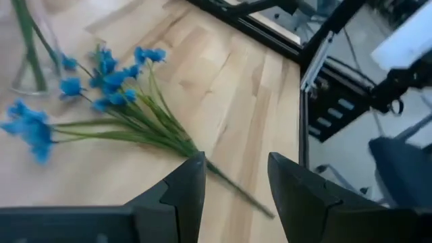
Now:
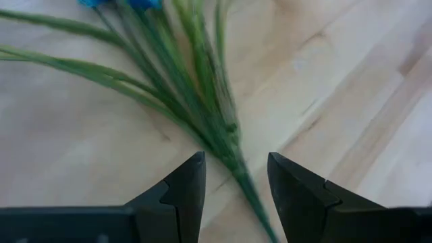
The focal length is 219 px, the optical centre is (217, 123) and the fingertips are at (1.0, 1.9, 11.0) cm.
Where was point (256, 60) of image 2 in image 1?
[184, 109]
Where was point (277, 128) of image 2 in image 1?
[209, 135]
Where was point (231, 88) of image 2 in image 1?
[179, 123]
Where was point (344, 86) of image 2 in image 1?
[231, 109]
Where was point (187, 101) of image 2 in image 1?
[162, 135]
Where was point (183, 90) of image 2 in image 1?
[158, 131]
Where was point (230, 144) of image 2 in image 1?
[190, 147]
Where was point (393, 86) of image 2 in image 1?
[253, 102]
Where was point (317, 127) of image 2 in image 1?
[227, 129]
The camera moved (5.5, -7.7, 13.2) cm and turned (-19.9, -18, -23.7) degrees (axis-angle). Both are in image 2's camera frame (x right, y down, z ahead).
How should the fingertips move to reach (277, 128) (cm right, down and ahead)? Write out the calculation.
In image 1: (209, 135)
Lens distortion: small
Corrected for the turn = (209, 135) rotated by (19.9, 18, 23.7) degrees = (291, 68)
Disparity in y = 68 - 128 = -60 px
Pixels from centre = 68 - 123 = -55 px
Depth = (focal length · move down - pixels from centre · move ahead) / disparity = (219 · (-7.7) - (-55) · 13.2) / (-60) = (-1686.3 - (-726)) / (-60) = -960.3 / (-60) = 16.0 cm
Right of the camera = (x - centre x) · depth / focal length = (277 - 217) · 16.0 / 219 = 4.4 cm
Down from the camera = (y - centre y) · depth / focal length = (128 - 123) · 16.0 / 219 = 0.4 cm
Offset = (right, down, depth) - fingertips = (4.4, 0.4, 16.0) - (1.0, 1.9, 11.0) = (3.4, -1.5, 5.0) cm
Between the fingers? no
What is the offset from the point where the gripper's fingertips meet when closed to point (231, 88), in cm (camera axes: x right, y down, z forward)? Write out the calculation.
In image 1: (179, 123)
Lens distortion: small
Corrected for the turn = (179, 123) rotated by (19.9, 18, 23.7) degrees = (267, 44)
Disparity in y = 44 - 88 = -44 px
Pixels from centre = 44 - 123 = -79 px
Depth = (focal length · move down - pixels from centre · move ahead) / disparity = (219 · (-7.7) - (-79) · 13.2) / (-44) = (-1686.3 - (-1042.8)) / (-44) = -643.5 / (-44) = 14.6 cm
Right of the camera = (x - centre x) · depth / focal length = (231 - 217) · 14.6 / 219 = 0.9 cm
Down from the camera = (y - centre y) · depth / focal length = (88 - 123) · 14.6 / 219 = -2.3 cm
Offset = (right, down, depth) - fingertips = (0.9, -2.3, 14.6) - (1.0, 1.9, 11.0) = (-0.1, -4.2, 3.6) cm
Between the fingers? no
